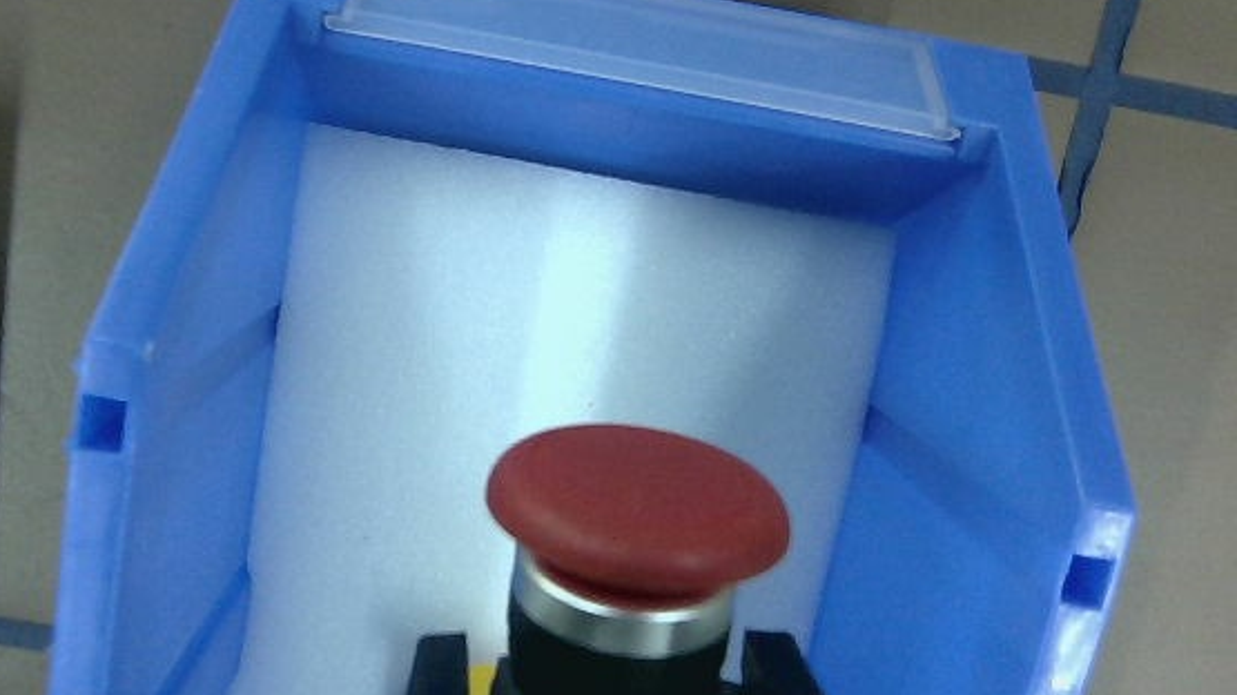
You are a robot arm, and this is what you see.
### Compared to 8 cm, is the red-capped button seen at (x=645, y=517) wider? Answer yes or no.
no

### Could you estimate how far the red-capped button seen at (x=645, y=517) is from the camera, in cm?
14.0 cm

